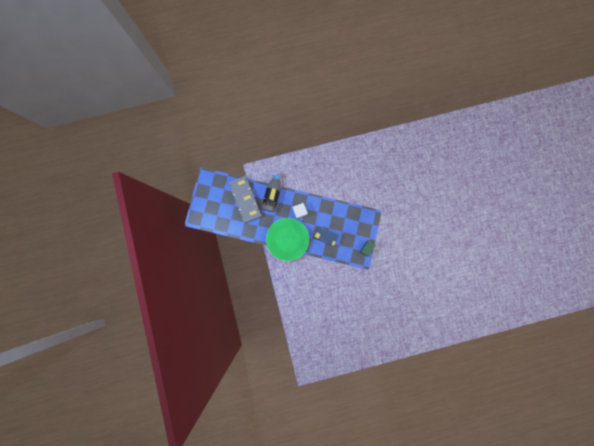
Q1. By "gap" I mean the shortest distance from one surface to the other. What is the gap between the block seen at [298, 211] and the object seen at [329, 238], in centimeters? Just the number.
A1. 6.1

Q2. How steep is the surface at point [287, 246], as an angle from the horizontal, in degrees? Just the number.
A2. 2

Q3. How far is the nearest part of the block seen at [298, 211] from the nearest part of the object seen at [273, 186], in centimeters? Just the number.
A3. 5.8

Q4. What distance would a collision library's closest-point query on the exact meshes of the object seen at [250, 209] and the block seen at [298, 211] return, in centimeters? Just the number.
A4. 11.4

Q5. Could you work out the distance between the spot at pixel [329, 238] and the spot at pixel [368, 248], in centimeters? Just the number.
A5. 13.7

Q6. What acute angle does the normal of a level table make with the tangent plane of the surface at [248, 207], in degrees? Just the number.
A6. 90

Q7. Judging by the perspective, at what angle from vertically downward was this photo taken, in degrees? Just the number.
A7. 5

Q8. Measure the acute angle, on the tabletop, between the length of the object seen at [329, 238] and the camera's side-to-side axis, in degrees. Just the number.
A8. 26

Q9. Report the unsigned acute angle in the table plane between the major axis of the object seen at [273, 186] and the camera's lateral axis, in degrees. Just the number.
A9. 76

